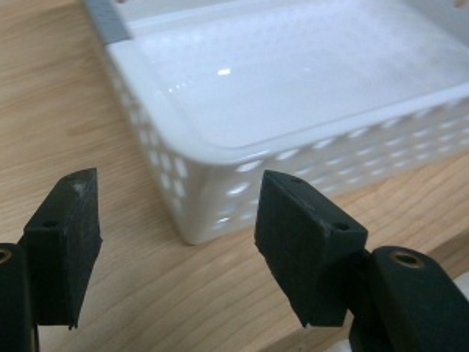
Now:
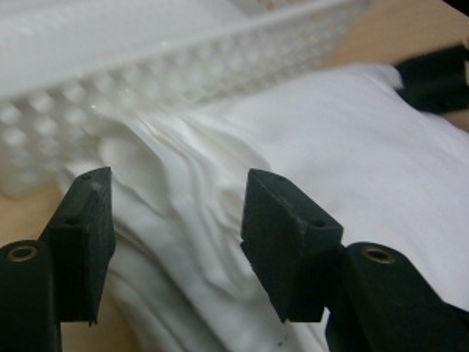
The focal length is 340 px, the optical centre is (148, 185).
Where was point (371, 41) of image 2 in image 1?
out of view
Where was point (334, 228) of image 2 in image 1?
on the gripper
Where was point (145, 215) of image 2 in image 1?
hidden
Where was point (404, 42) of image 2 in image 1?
out of view
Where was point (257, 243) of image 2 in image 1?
on the gripper
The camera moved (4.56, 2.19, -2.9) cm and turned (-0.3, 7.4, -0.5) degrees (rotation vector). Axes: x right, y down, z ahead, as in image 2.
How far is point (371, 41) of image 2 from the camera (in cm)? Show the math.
Same point in image 1: out of view, so can't triangulate
Estimated depth ≈ 33.0 cm
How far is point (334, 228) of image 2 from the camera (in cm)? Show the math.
Same point in image 1: it moves with the camera, so can't triangulate
Estimated depth ≈ 7.3 cm
